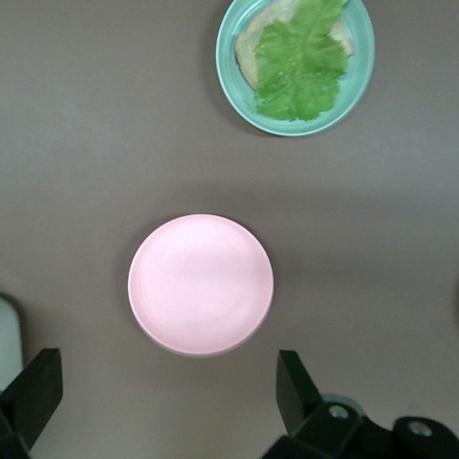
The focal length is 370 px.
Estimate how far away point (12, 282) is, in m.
0.52
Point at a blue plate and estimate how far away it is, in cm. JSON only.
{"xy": [245, 93], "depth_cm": 48.5}
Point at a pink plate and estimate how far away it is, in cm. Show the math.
Position in the image: (201, 281)
Endpoints: (128, 285), (273, 285)
Size in pixels = 273 − 128 = 145 px
Physical size ≈ 20.1 cm
Distance from the camera = focal length × physical size ÷ size in pixels = 370 × 20.1 ÷ 145 = 51.3 cm
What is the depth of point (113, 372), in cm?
54.9
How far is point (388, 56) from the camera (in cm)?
49.4
